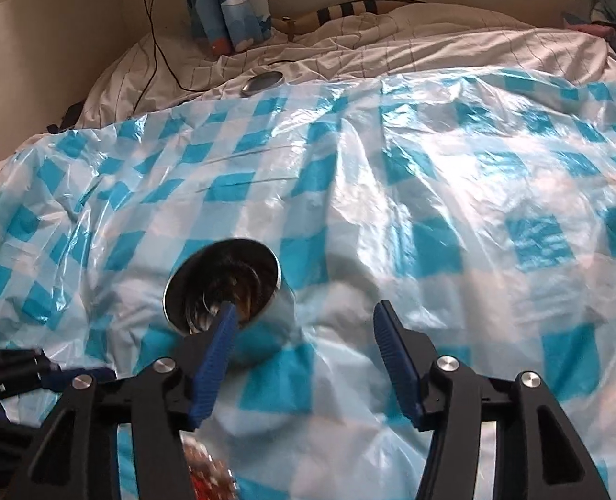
the surface at <319, 32> observed depth (metres) ... 0.640
the surface at <272, 473> z distance from camera (metres) ... 0.151
the surface at <443, 232> depth value (metres) ... 0.223
additional distance the surface at <487, 305> beyond the surface at <322, 449> (metres) ... 0.026
the surface at <464, 163> observed depth (metres) ... 0.277
lens-to-surface at <469, 414> distance (metres) ... 0.055
dist the surface at <487, 305> to the surface at <322, 449> (metres) ... 0.146
